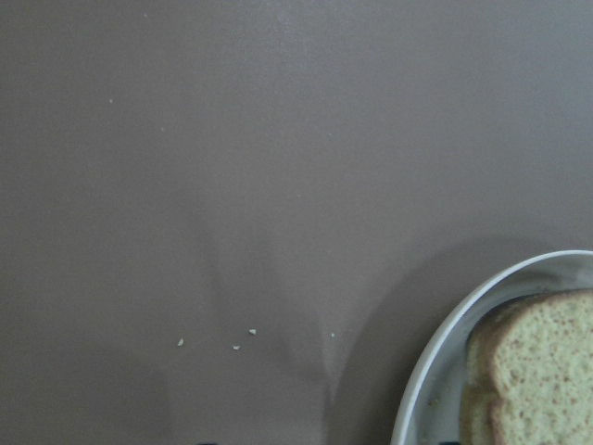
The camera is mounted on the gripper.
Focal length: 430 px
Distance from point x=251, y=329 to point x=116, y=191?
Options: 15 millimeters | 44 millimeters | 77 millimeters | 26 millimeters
77 millimeters
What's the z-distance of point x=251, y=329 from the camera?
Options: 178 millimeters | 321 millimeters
178 millimeters
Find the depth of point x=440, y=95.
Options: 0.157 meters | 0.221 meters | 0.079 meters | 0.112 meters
0.221 meters
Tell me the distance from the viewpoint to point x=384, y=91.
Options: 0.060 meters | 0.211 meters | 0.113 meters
0.211 meters
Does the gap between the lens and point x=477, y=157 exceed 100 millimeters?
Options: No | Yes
Yes
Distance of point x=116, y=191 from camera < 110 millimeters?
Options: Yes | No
No
